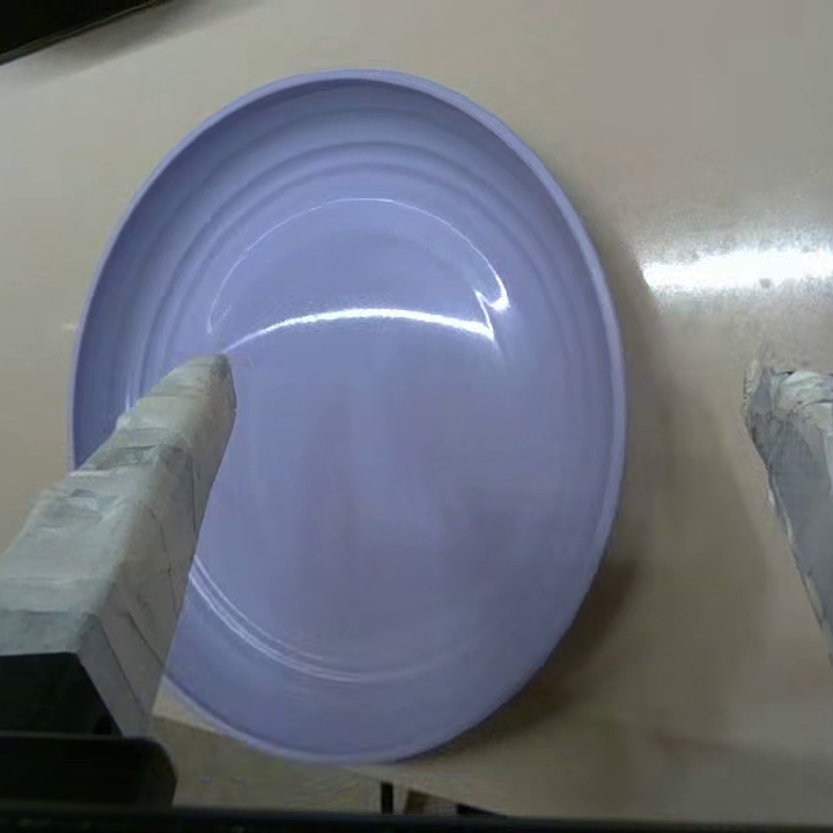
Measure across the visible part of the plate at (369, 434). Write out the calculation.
Physical size ≈ 18.8 cm
Edges: (226, 110), (492, 713)
Size in pixels = sqrt((492 - 226)^2 + (713 - 110)^2) = 659 px
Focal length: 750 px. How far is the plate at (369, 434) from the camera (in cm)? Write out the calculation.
Distance = focal length * physical size / size in pixels = 750 * 18.8 / 659 = 21.4 cm
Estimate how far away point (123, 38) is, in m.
0.284
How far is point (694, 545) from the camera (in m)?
0.183
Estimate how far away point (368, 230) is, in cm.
22.7
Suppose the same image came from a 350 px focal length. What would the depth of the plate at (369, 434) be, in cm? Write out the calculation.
Distance = focal length * physical size / size in pixels = 350 * 18.8 / 659 = 10.0 cm
